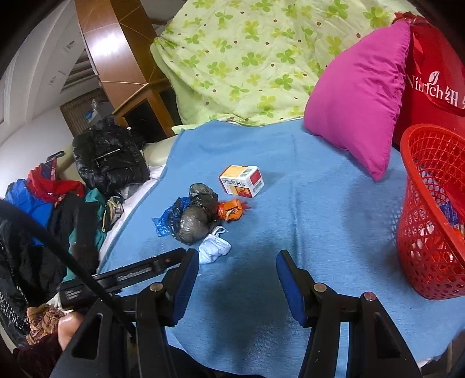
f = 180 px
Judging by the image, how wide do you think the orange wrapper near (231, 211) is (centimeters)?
3.8 centimeters

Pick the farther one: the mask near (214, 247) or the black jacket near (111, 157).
the black jacket

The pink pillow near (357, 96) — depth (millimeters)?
241 millimeters

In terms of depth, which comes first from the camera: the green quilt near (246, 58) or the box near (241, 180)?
the box

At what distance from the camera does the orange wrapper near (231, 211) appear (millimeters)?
326 millimeters

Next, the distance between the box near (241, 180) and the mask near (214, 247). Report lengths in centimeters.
14.1 centimeters

